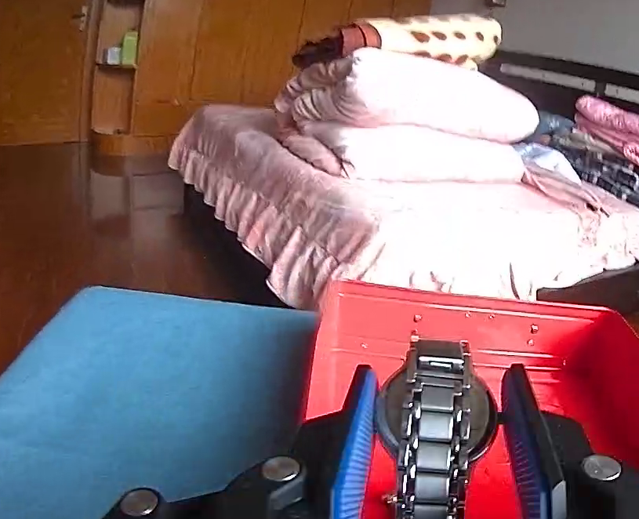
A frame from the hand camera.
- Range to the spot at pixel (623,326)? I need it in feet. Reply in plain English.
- 1.1 feet from the camera.
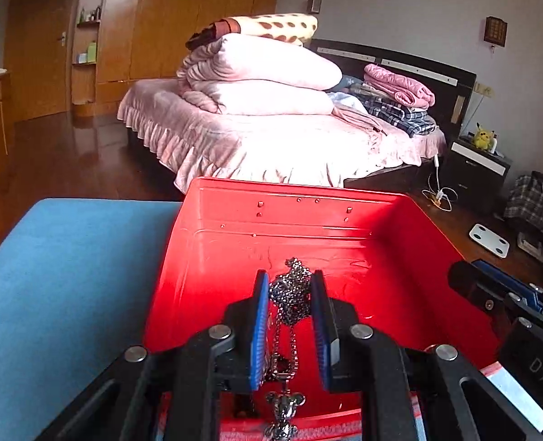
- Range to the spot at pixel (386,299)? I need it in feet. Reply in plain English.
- 0.9 feet from the camera.
